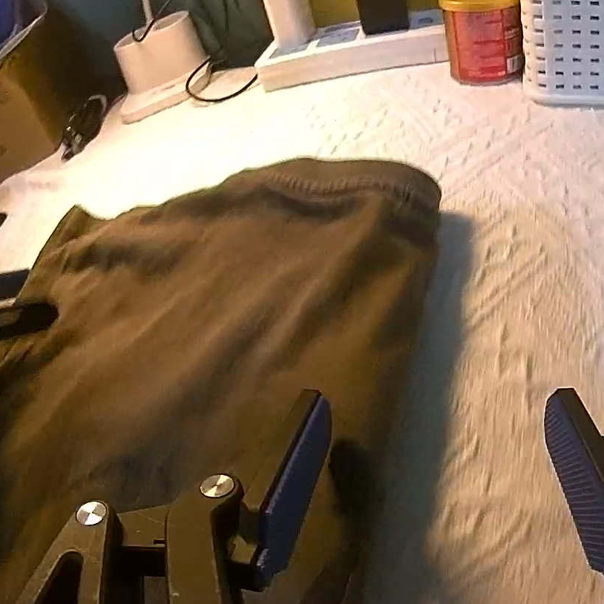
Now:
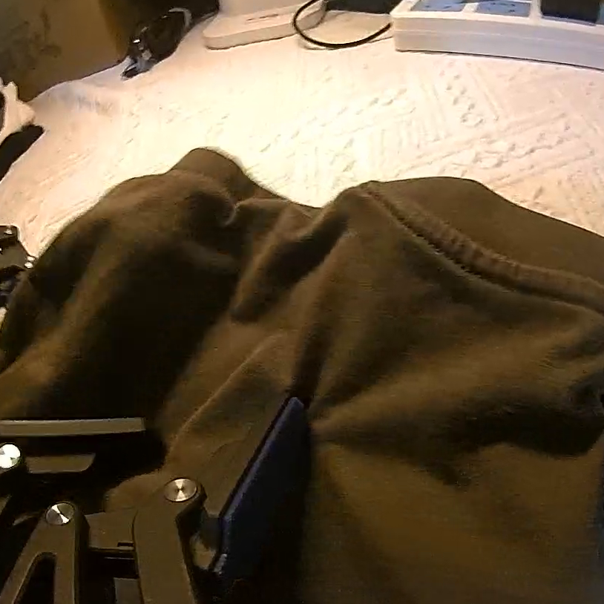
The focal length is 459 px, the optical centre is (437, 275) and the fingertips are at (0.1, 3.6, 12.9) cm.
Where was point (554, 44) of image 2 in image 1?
[380, 55]
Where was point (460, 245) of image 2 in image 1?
[300, 184]
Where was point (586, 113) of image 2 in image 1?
[402, 98]
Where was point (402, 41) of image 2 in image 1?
[268, 83]
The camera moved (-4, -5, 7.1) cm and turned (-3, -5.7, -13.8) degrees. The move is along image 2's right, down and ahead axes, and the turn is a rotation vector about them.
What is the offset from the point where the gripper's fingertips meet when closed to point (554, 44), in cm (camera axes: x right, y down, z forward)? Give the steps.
Same point in image 1: (380, 55)
Lens distortion: too large to triangulate
Depth ≈ 24.1 cm
Right of the camera ≈ 6.9 cm
Down from the camera ≈ -13.7 cm
From the fingertips = (right, down, depth) - fingertips = (6.9, -13.7, 24.1) - (0.1, 3.6, 12.9) = (6.8, -17.3, 11.2) cm
Between the fingers? no
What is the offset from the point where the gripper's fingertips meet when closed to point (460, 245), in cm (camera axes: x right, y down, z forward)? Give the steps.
Same point in image 1: (300, 184)
Lens distortion: too large to triangulate
Depth ≈ 11.2 cm
Right of the camera = (x - centre x) · depth / focal length = (460 - 437) · 11.2 / 459 = 0.6 cm
Down from the camera = (y - centre y) · depth / focal length = (245 - 275) · 11.2 / 459 = -0.7 cm
From the fingertips = (right, down, depth) - fingertips = (0.6, -0.7, 11.2) - (0.1, 3.6, 12.9) = (0.5, -4.3, -1.7) cm
Between the fingers? no
